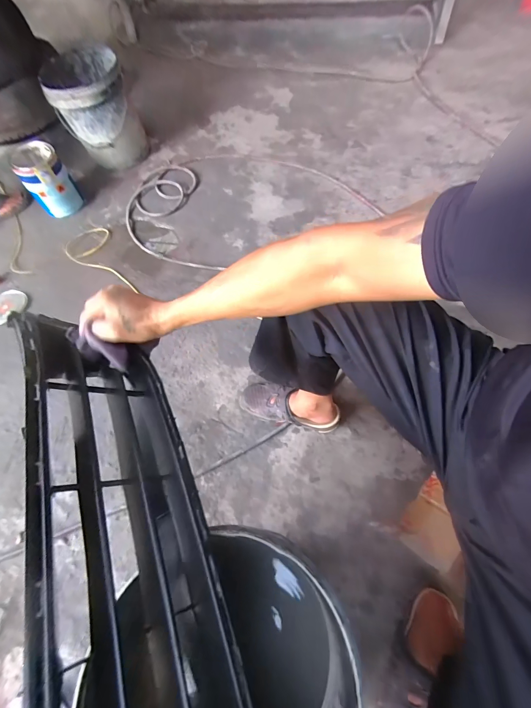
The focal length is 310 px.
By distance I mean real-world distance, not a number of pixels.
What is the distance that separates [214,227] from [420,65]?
1247 mm

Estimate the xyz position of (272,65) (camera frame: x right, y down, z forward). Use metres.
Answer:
(0.037, -1.322, 1.478)

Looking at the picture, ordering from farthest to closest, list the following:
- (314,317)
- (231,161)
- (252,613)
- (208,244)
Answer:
(231,161) → (208,244) → (252,613) → (314,317)

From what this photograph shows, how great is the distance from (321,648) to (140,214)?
1.431 m

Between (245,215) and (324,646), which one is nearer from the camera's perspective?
(324,646)

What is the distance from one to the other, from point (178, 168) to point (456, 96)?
1.267m

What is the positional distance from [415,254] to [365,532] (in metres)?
0.656

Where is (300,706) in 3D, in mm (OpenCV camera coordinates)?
(55, 540, 456)

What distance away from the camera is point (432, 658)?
0.479 meters

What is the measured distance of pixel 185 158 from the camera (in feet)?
4.591

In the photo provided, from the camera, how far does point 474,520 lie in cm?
37.3

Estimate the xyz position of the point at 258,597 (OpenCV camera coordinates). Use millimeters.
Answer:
(-14, 474, 588)

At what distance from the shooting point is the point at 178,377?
0.943 m

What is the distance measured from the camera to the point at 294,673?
495mm

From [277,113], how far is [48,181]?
100.1 centimetres

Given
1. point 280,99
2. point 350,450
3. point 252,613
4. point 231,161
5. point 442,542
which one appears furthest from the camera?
point 280,99

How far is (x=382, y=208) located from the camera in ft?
4.162

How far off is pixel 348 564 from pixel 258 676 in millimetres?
268

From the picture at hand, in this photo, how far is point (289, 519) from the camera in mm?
716

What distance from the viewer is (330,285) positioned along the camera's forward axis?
0.340 metres

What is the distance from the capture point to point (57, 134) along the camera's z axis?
151.5cm

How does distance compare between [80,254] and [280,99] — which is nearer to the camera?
[80,254]

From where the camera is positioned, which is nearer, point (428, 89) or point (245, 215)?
point (245, 215)
